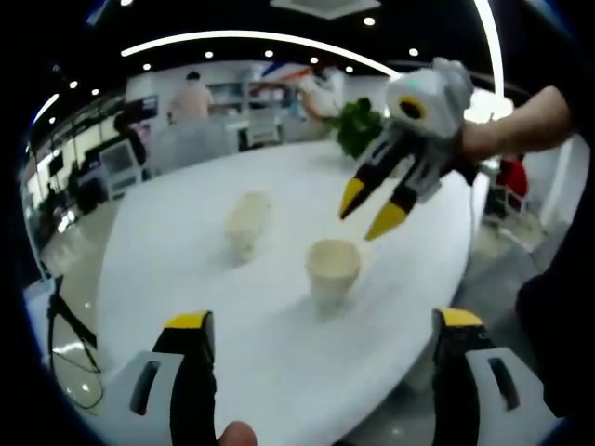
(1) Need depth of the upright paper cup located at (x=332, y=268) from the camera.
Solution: Around 24.9cm.
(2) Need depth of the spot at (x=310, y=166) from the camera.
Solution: Around 86.6cm.
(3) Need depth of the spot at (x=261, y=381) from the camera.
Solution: Around 19.0cm.
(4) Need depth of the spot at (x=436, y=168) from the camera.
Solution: Around 17.0cm.
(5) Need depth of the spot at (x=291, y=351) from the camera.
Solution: Around 23.2cm.
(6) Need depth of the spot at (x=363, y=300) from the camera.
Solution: Around 31.0cm.
